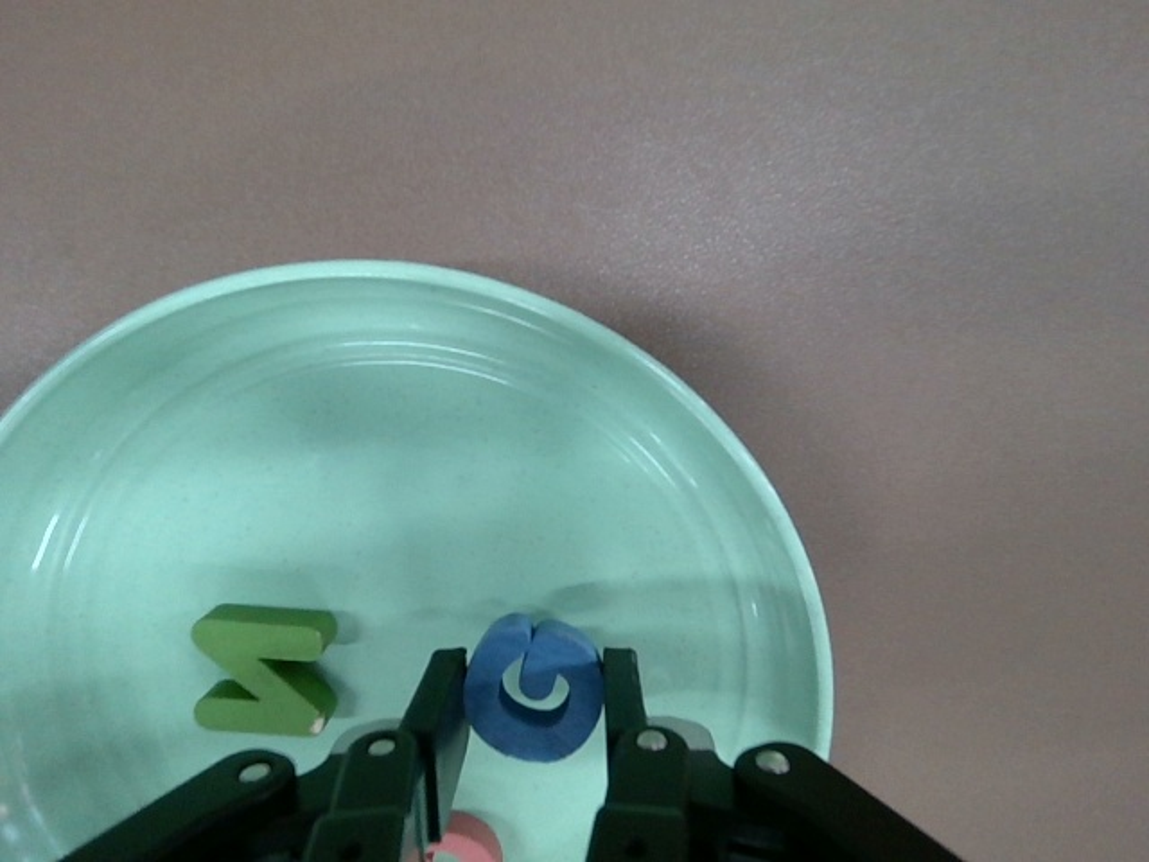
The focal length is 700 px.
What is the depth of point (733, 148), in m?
0.15
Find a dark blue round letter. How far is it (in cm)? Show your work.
Pixel: (530, 690)
Opposite edges: (515, 756), (556, 620)
Size in the image = sqrt((556 - 515)**2 + (756 - 620)**2) = 142 px
Actual size ~ 3.0 cm
Distance = focal length * actual size / size in the image = 700 * 3.0 / 142 = 14.8 cm
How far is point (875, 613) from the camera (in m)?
0.17
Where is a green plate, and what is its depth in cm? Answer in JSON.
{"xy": [754, 519], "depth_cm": 14.4}
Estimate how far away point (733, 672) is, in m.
0.16
